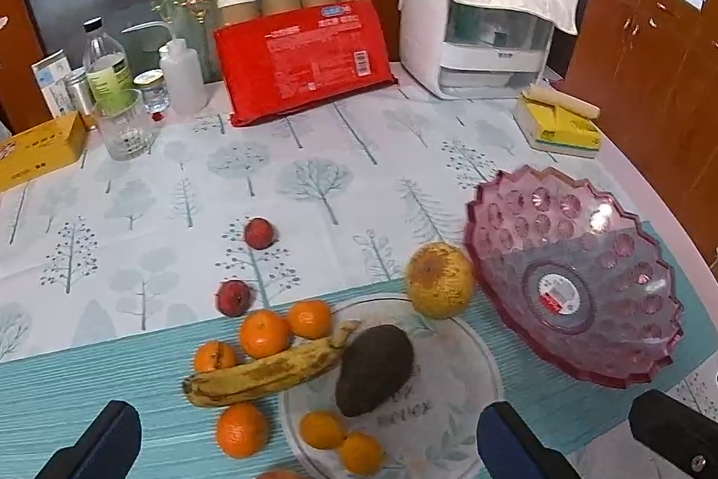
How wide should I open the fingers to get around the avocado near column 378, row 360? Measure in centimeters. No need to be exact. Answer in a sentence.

A gripper closing on the avocado near column 378, row 360 needs an opening of about 5 cm.

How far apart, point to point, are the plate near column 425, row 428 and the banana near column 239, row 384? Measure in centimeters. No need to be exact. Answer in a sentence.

The straight-line distance between the plate near column 425, row 428 and the banana near column 239, row 384 is 16 cm.

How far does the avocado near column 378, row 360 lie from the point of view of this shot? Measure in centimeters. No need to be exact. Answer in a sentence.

The distance between the lens and the avocado near column 378, row 360 is 31 cm.

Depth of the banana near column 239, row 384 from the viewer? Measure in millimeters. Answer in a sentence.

From the viewpoint of this photo, the banana near column 239, row 384 is 309 mm away.

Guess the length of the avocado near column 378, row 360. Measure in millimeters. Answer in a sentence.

The longest visible dimension of the avocado near column 378, row 360 is 79 mm.

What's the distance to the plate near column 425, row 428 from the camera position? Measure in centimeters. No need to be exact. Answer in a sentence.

The estimated depth of the plate near column 425, row 428 from the camera is 32 cm.

